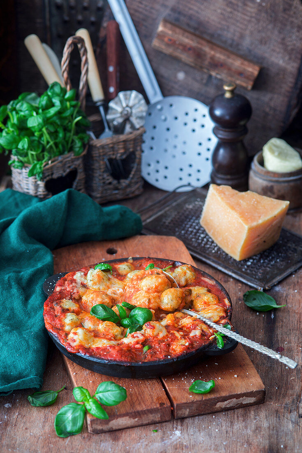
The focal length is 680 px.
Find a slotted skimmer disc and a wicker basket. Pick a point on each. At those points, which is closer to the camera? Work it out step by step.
Slotted skimmer disc: pixel (178, 144), depth: about 128.0 cm
Wicker basket: pixel (66, 162), depth: about 110.5 cm
Depths: 110.5 < 128.0
Answer: wicker basket
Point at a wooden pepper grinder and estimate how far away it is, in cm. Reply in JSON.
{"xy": [230, 138], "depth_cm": 118.4}
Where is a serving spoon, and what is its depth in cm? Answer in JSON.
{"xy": [239, 337], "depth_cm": 79.8}
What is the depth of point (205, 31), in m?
1.264
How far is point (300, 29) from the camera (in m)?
1.221
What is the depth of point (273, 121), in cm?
129.5
